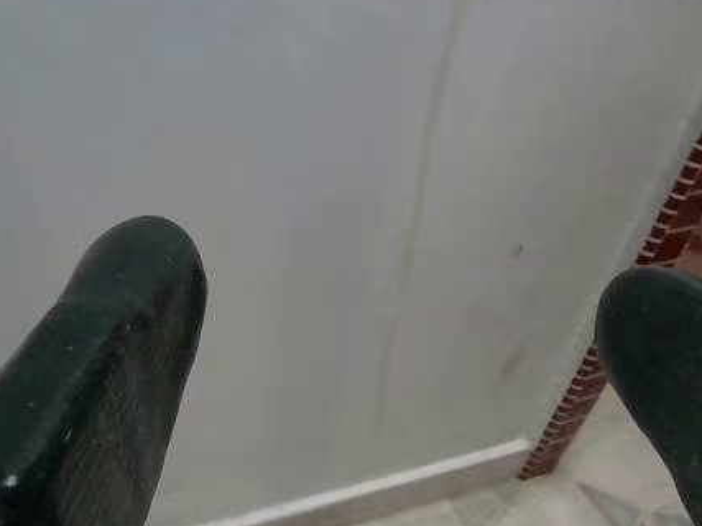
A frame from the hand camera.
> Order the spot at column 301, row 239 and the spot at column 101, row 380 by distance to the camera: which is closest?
The spot at column 101, row 380.
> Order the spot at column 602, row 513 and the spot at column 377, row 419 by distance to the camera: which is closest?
The spot at column 377, row 419.
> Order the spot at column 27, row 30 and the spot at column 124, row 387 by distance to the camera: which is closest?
The spot at column 124, row 387.
